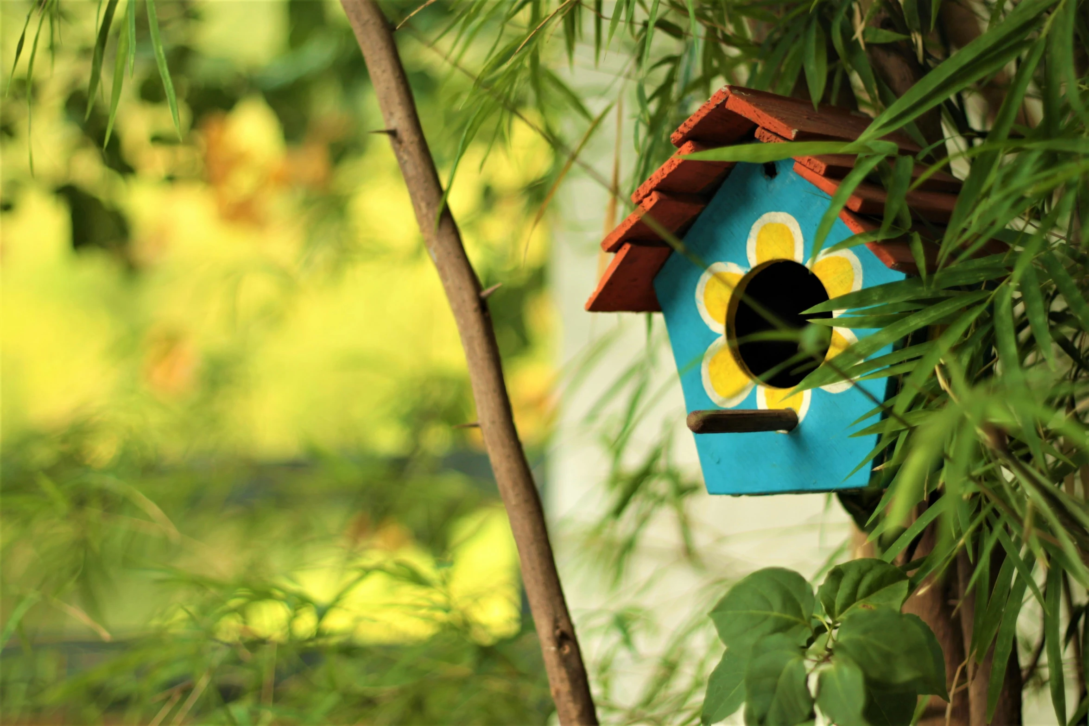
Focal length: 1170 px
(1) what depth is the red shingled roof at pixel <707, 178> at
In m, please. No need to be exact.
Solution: 0.58 m
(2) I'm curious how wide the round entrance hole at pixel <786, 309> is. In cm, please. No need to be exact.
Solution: 5 cm
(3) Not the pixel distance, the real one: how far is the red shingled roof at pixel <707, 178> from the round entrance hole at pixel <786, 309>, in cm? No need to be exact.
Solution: 10 cm
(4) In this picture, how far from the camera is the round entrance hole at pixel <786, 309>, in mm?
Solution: 639 mm
